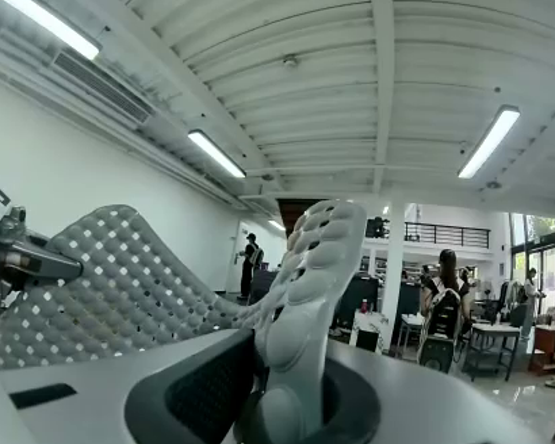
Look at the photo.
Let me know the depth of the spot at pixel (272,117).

I'd estimate 2196 mm.

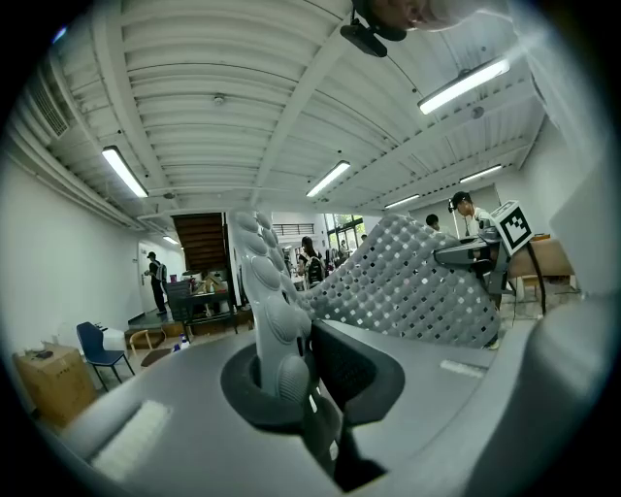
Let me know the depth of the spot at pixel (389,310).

I'd estimate 263 mm.

